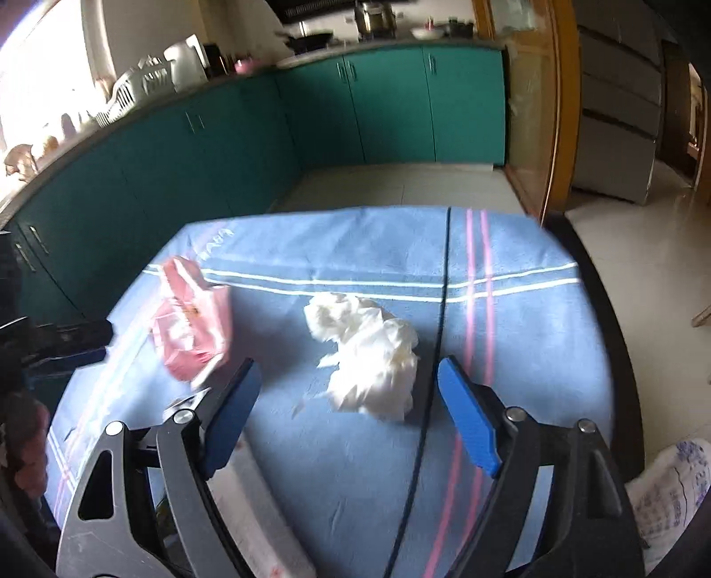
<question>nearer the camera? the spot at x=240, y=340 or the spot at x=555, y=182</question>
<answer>The spot at x=240, y=340</answer>
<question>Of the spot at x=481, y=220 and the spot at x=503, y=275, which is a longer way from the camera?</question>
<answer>The spot at x=481, y=220</answer>
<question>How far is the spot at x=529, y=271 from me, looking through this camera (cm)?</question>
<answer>16.9 cm</answer>
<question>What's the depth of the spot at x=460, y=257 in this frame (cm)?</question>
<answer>21.3 cm</answer>
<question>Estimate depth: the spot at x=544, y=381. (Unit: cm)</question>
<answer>12.7 cm</answer>
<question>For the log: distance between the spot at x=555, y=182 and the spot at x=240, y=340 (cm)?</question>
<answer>125.4 cm</answer>
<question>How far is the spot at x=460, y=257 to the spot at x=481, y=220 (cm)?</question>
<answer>5.0 cm</answer>
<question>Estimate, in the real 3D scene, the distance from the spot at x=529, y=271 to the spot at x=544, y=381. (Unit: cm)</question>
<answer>8.1 cm</answer>
